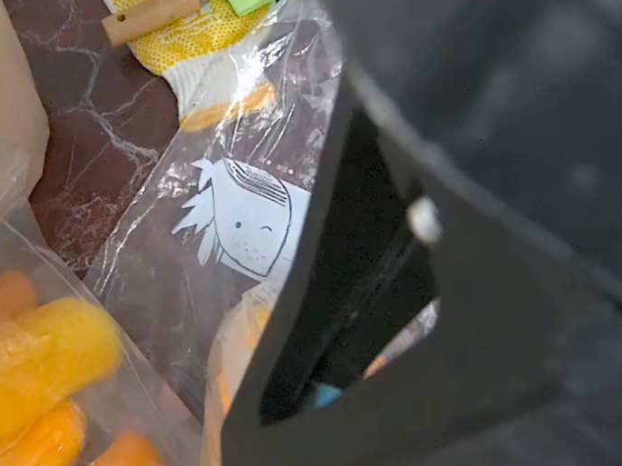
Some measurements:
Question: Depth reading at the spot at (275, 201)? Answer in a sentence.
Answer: The spot at (275, 201) is at a depth of 43.6 centimetres.

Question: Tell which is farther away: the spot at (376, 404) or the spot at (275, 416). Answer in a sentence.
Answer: Measured from the camera, the farther of the spot at (376, 404) and the spot at (275, 416) is the spot at (275, 416).

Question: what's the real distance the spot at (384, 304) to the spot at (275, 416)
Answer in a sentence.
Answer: A straight line from the spot at (384, 304) to the spot at (275, 416) would be 2.5 centimetres long.

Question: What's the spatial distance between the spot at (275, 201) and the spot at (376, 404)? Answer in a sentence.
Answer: As the crow flies, the spot at (275, 201) to the spot at (376, 404) is 36.9 centimetres.

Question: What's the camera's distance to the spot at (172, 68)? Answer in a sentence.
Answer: The z-distance from the camera to the spot at (172, 68) is 47.3 centimetres.

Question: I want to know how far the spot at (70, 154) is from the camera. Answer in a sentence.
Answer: Seen from the camera, the spot at (70, 154) lies at a depth of 45.7 centimetres.

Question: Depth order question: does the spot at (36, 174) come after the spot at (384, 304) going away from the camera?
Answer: Yes.

